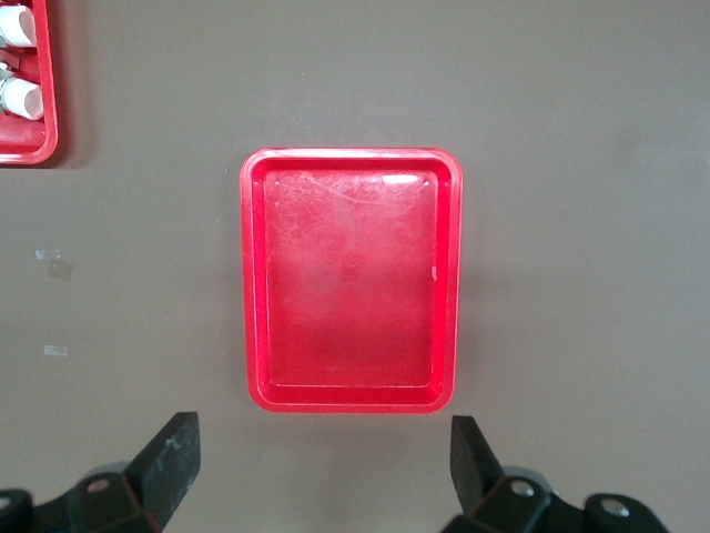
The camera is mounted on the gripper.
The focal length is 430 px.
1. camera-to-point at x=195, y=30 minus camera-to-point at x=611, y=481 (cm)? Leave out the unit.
-8.3
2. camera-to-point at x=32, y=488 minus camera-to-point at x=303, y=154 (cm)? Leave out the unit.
10.0
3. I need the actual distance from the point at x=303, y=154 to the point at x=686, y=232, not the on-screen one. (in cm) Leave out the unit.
49.0
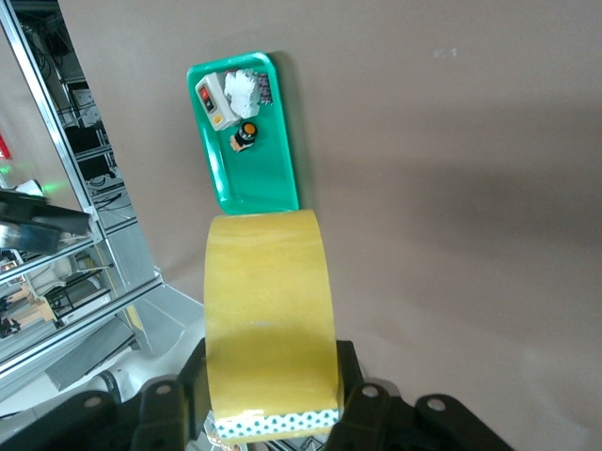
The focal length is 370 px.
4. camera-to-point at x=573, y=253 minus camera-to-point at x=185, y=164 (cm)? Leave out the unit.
-52.2
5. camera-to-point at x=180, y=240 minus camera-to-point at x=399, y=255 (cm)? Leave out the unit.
56.0
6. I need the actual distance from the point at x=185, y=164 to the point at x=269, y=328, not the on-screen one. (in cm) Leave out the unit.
91.9
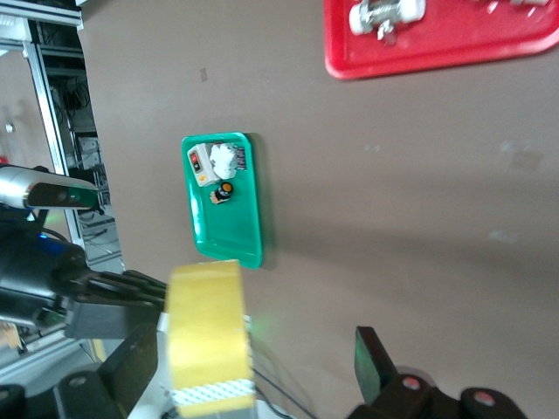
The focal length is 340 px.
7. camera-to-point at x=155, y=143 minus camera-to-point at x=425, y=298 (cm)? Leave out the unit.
46.2
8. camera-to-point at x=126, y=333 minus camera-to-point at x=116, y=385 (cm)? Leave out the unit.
17.0
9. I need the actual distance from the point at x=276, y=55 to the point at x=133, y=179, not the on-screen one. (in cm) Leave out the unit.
77.2
